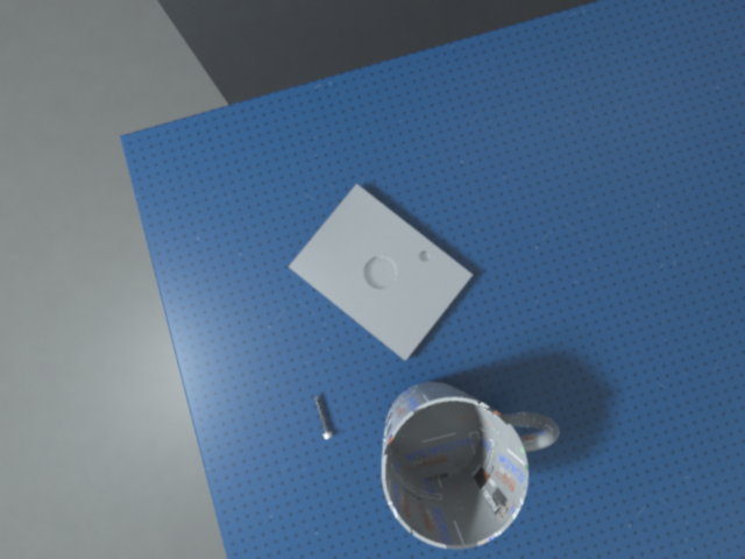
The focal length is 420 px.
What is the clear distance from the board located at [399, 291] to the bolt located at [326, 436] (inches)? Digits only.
2.6

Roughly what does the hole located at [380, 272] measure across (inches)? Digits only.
1.1

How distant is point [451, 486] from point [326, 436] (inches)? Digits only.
4.0

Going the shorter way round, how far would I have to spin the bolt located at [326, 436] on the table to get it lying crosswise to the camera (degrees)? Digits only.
72

